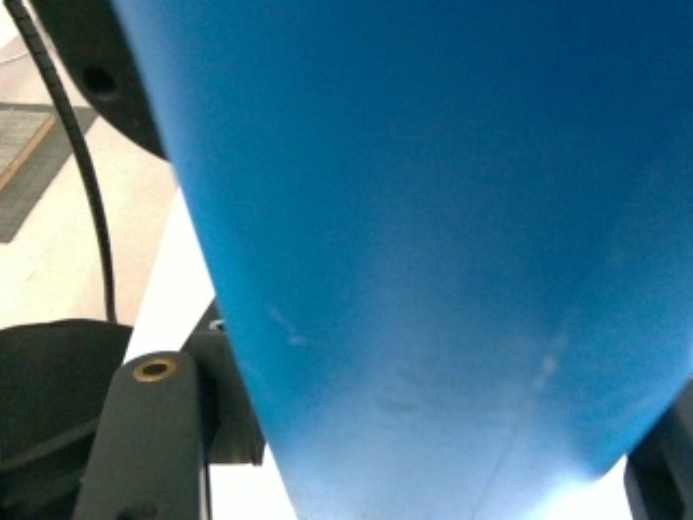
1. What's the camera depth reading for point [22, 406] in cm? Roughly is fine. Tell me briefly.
About 30 cm.
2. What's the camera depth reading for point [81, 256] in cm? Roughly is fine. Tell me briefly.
About 115 cm.
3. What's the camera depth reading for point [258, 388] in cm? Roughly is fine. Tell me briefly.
About 6 cm.
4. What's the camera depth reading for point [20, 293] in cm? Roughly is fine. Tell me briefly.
About 107 cm.
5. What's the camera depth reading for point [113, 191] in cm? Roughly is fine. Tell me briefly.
About 133 cm.
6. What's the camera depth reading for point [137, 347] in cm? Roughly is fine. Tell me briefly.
About 22 cm.
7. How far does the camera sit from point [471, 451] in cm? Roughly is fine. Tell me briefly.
Approximately 6 cm.
